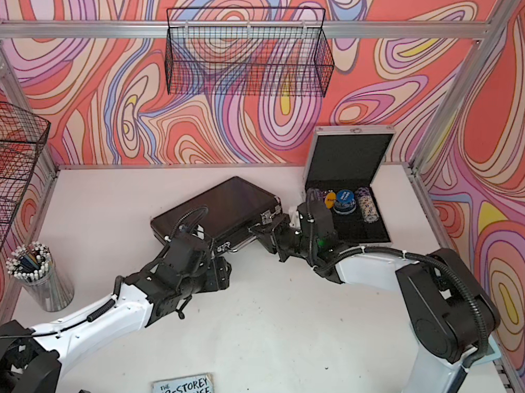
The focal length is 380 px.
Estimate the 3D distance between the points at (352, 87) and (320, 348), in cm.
68.7
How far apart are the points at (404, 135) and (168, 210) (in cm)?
78.2
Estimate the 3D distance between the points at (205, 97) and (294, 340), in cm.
68.2
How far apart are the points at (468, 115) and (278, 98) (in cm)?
50.9
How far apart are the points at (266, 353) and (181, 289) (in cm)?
31.3
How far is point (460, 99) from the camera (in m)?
1.044
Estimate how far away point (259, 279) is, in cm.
97.3
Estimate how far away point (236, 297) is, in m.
0.930
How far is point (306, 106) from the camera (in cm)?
110.9
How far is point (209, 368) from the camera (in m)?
0.837
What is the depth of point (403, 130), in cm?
117.2
